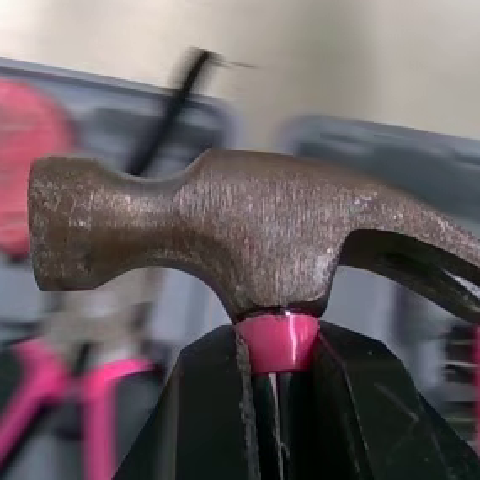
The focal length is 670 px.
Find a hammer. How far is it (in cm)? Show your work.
Position in the image: (248, 236)
Opposite edges: (31, 236), (474, 236)
Span in the image = 474 - 31 = 443 px
Actual span ≈ 6.3 cm
Distance from the camera = focal length × actual span / span in the image = 670 × 6.3 / 443 = 9.5 cm
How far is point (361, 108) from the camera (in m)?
0.24
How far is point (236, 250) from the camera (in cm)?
9.3
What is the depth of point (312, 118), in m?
0.21
